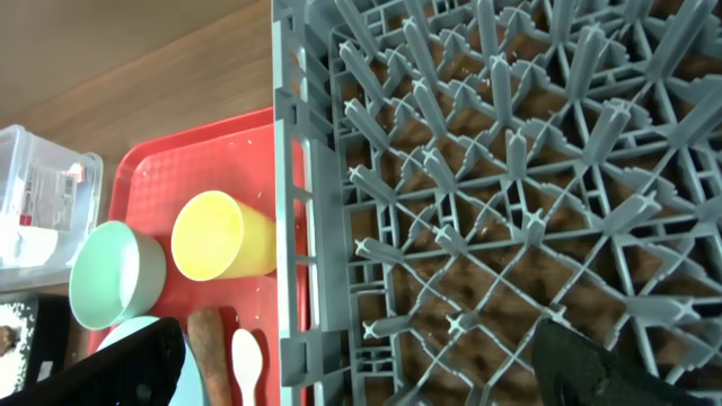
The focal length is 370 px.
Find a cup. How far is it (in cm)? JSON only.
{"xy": [223, 232], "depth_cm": 34.6}
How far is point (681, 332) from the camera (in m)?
0.223
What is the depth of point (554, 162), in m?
0.282
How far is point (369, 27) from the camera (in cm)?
37.3
